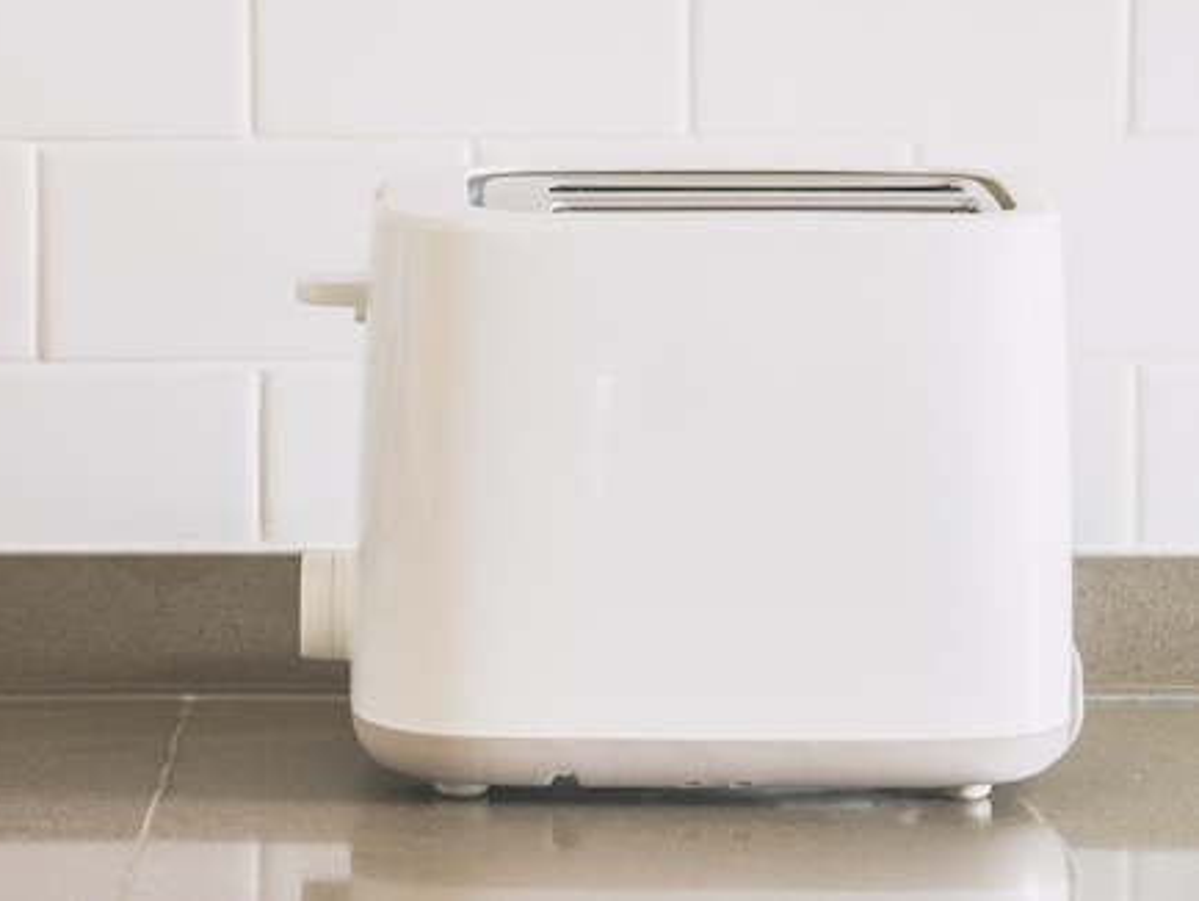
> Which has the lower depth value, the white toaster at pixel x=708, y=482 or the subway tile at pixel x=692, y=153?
white toaster
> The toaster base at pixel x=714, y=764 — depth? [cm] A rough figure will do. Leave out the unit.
136
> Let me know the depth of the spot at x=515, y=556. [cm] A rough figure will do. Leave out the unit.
135
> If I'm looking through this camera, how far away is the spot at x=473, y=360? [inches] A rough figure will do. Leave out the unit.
53
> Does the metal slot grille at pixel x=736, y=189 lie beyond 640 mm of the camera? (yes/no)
Yes.
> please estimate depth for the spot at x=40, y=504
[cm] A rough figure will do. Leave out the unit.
156
